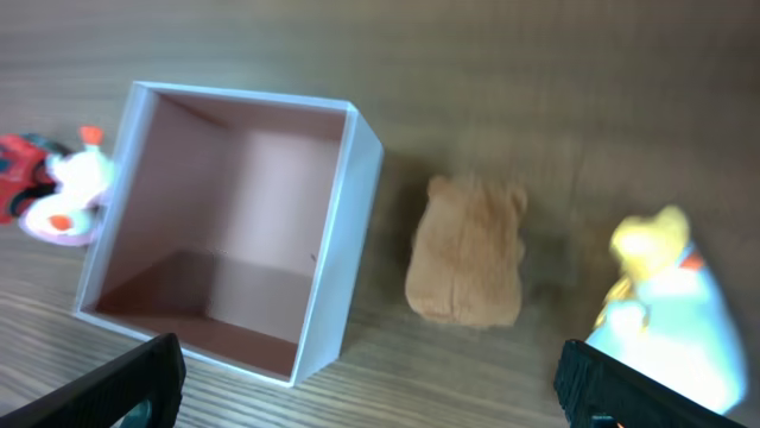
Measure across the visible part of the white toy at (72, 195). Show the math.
Real size: about 12.7 cm
Edges: (52, 242), (101, 131)
Size in the image = sqrt((101 - 52)^2 + (242 - 131)^2) = 121 px
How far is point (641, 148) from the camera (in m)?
0.29
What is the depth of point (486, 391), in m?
0.29
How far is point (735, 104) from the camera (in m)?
0.28
